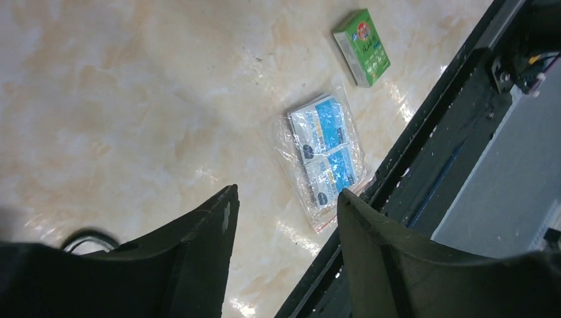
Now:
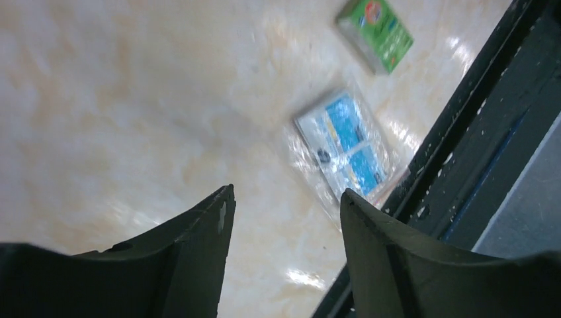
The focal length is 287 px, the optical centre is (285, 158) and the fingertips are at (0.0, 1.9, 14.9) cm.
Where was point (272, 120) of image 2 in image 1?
[266, 110]
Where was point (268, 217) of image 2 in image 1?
[251, 205]
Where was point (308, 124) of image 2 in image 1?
[299, 119]
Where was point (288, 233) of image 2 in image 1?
[266, 224]
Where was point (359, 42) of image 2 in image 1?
[348, 54]
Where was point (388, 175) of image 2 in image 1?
[359, 179]
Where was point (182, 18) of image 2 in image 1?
out of view
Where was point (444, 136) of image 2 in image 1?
[402, 153]
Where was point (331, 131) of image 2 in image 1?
[318, 128]
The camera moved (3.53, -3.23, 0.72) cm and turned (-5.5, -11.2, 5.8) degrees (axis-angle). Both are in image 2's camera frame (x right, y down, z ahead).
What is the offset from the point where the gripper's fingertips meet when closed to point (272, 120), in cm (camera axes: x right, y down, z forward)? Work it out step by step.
Match in image 1: (266, 110)
Lens distortion: small
Without the rotation = (266, 110) rotated by (5.5, 11.2, -5.8) degrees = (316, 80)
Parallax in x = 316 - 272 = 44 px
Pixels from centre = 316 - 285 = 31 px
Depth = (focal length * move right - pixels from centre * move ahead) / parallax = (287 * 3.53 - 31 * 0.72) / 44 = (1013.11 - 22.32) / 44 = 990.79 / 44 = 22.5 cm
Right of the camera = (x - centre x) * depth / focal length = (272 - 285) * 22.5 / 287 = -1.0 cm
Down from the camera = (y - centre y) * depth / focal length = (120 - 158) * 22.5 / 287 = -3.0 cm
Offset = (right, down, depth) - fingertips = (-1.0, -3.0, 22.5) - (0.0, 1.9, 14.9) = (-1.0, -4.9, 7.6) cm
Between the fingers? no
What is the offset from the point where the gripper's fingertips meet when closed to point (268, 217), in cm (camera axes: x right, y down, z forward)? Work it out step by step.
Match in image 1: (251, 205)
Lens distortion: small
Without the rotation = (251, 205) rotated by (5.5, 11.2, -5.8) degrees = (311, 177)
Parallax in x = 311 - 268 = 43 px
Pixels from centre = 311 - 285 = 26 px
Depth = (focal length * move right - pixels from centre * move ahead) / parallax = (287 * 3.53 - 26 * 0.72) / 43 = (1013.11 - 18.72) / 43 = 994.39 / 43 = 23.1 cm
Right of the camera = (x - centre x) * depth / focal length = (268 - 285) * 23.1 / 287 = -1.4 cm
Down from the camera = (y - centre y) * depth / focal length = (217 - 158) * 23.1 / 287 = 4.7 cm
Offset = (right, down, depth) - fingertips = (-1.4, 4.7, 23.1) - (0.0, 1.9, 14.9) = (-1.4, 2.8, 8.2) cm
Between the fingers? no
